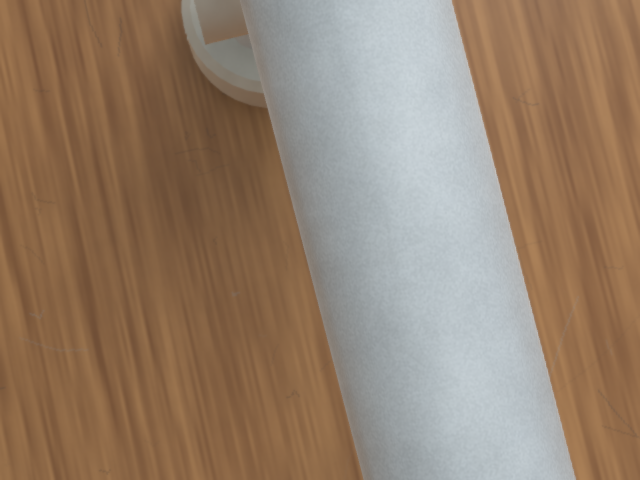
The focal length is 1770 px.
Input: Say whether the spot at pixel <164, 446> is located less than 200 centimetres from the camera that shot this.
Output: Yes.
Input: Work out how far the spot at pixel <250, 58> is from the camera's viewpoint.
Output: 75.2 centimetres.
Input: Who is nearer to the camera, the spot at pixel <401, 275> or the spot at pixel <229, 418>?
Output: The spot at pixel <401, 275>.
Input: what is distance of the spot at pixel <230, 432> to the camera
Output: 76.3 centimetres.
